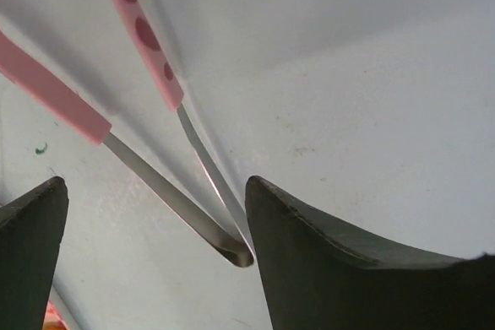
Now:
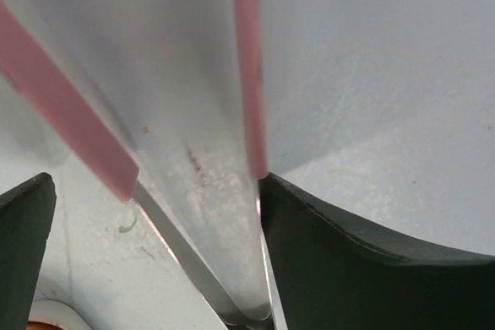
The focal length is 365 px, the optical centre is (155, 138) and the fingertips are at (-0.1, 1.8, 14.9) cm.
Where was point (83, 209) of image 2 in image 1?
[14, 131]
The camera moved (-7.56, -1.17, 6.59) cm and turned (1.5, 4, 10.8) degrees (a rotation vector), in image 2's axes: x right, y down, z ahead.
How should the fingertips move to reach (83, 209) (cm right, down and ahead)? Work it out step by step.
Match in image 1: (14, 131)
Lens distortion: small
Corrected for the turn = (14, 131) rotated by (-1.5, -4, -10.8) degrees = (-14, 170)
Shift in x = -14 − 83 = -97 px
Pixels from centre = -14 − 155 = -169 px
Depth = (focal length × move right − pixels from centre × move ahead) ÷ shift = (365 × (-7.56) − (-169) × 6.59) ÷ (-97) = (-2759.4 − (-1113.71)) ÷ (-97) = -1645.69 ÷ (-97) = 17.0 cm
Right of the camera = (x − centre x) × depth ÷ focal length = (83 − 155) × 17.0 ÷ 365 = -3.4 cm
Down from the camera = (y − centre y) × depth ÷ focal length = (209 − 138) × 17.0 ÷ 365 = 3.3 cm
Offset = (right, down, depth) − fingertips = (-3.4, 3.3, 17.0) − (-0.1, 1.8, 14.9) = (-3.3, 1.5, 2.1) cm
Would closing now pinch that exact spot? no
